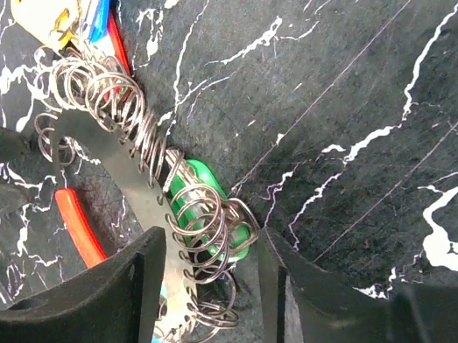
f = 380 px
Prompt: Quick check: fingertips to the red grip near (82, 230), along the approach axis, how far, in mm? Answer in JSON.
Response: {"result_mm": 39}

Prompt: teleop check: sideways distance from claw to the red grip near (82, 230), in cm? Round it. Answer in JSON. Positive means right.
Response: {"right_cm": -7}

